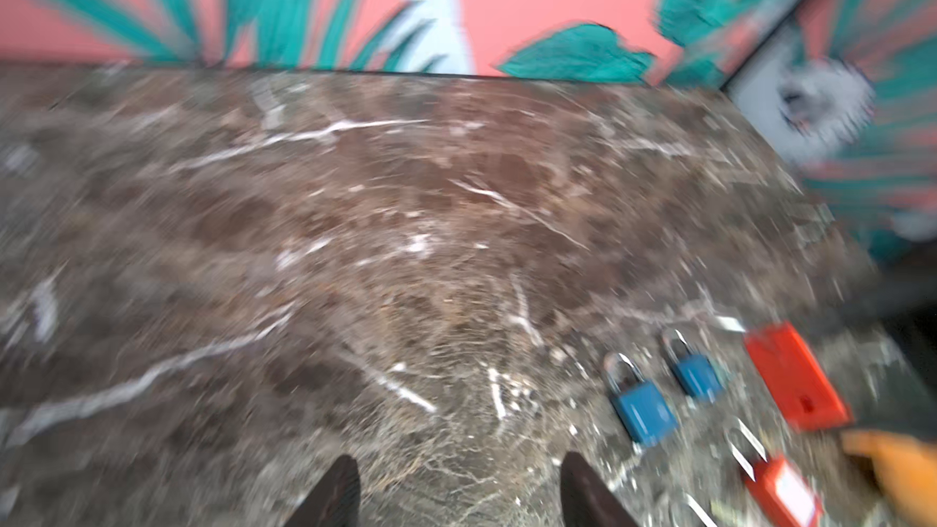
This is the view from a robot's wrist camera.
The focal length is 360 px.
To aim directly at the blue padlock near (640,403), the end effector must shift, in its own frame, down.
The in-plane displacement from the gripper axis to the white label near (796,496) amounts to 0.285 m to the right and 0.207 m down.
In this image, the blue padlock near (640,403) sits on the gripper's right.
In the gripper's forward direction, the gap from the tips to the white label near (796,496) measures 0.122 m.
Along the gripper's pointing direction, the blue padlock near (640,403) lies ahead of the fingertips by 0.163 m.
